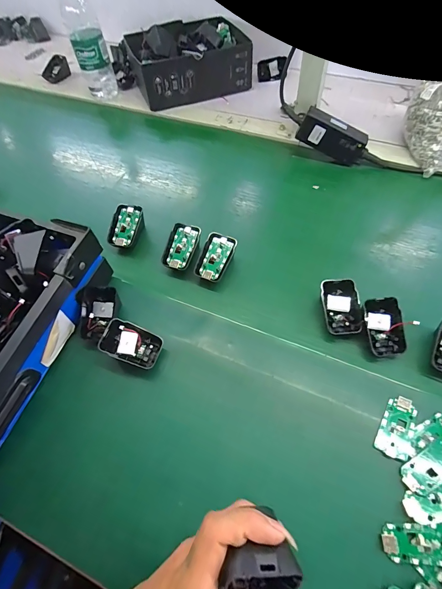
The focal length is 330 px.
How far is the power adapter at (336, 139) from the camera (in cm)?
56.4
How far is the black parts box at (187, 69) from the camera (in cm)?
72.1
